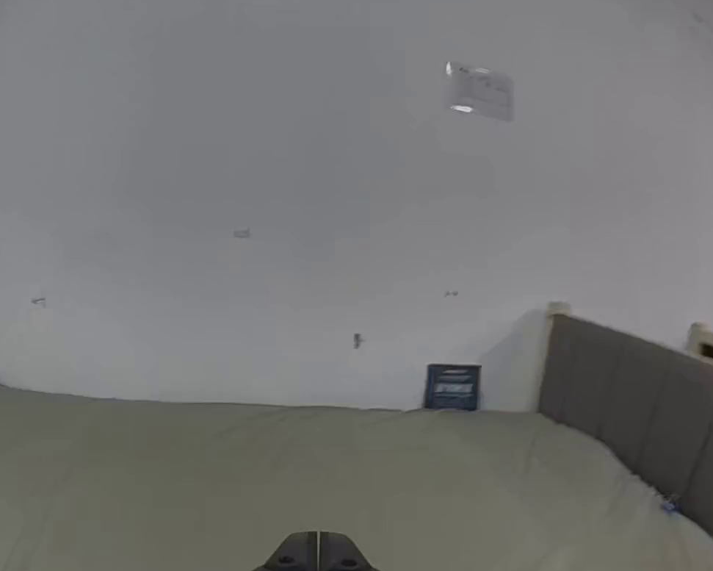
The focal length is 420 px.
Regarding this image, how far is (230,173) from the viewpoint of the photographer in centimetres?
110.2

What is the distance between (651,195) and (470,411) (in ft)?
3.555

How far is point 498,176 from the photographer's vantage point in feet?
4.025

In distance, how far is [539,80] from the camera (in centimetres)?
122.9

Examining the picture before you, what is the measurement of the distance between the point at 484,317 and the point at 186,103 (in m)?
1.077

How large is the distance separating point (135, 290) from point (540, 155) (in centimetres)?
130.0

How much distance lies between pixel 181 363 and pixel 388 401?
0.624 m

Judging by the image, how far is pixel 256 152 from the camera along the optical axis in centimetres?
110.9

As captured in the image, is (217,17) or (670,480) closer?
(670,480)

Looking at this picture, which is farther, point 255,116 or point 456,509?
point 255,116

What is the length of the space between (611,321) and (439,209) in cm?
75.9

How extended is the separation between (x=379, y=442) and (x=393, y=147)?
31.49 inches

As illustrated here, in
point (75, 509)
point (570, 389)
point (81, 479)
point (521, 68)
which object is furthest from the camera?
point (521, 68)

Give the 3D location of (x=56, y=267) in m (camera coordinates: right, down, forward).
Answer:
(-0.878, -0.086, 1.031)

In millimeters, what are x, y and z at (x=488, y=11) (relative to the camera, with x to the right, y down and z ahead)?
(447, -928, 1186)

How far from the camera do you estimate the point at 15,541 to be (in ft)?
1.245

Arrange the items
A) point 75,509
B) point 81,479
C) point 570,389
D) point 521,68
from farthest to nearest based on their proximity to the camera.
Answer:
point 521,68, point 570,389, point 81,479, point 75,509

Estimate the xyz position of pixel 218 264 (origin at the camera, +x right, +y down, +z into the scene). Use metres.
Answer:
(-0.378, -0.064, 1.114)

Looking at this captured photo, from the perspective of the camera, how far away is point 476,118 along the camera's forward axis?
120.4cm

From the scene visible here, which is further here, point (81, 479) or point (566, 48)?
point (566, 48)

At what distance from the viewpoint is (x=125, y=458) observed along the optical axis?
27.12 inches

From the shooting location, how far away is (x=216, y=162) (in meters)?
1.092

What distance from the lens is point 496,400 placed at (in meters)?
1.278
